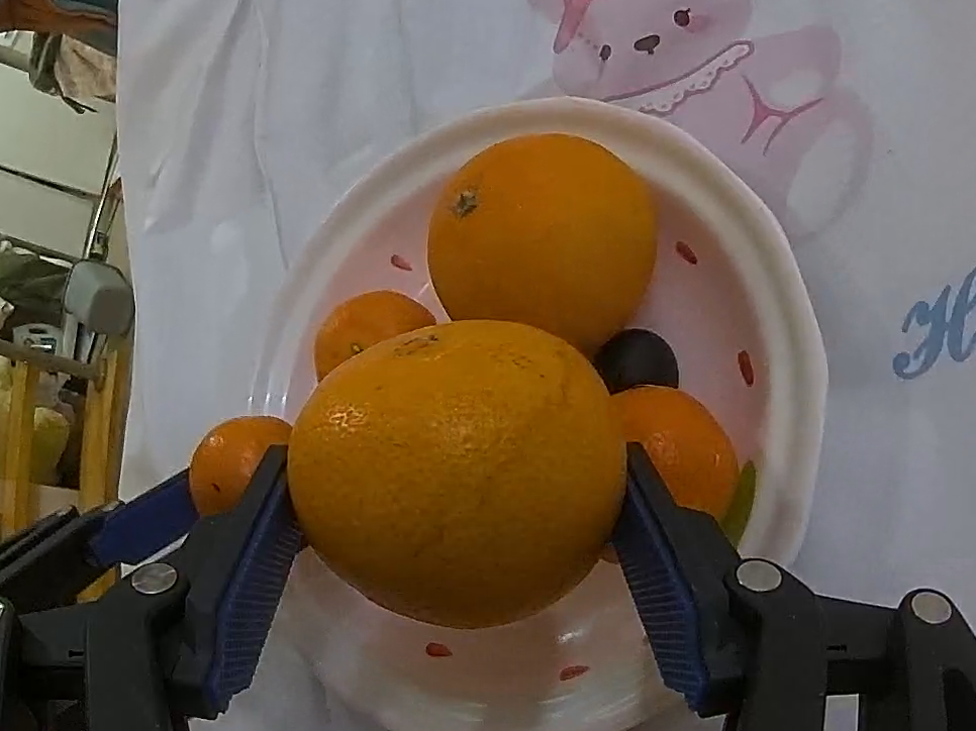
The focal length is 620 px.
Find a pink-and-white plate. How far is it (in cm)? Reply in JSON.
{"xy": [558, 681], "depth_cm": 14.2}
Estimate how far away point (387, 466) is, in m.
0.10
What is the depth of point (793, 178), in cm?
14.3
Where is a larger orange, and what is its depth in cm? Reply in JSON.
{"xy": [457, 466], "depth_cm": 9.5}
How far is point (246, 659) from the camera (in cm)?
7.7
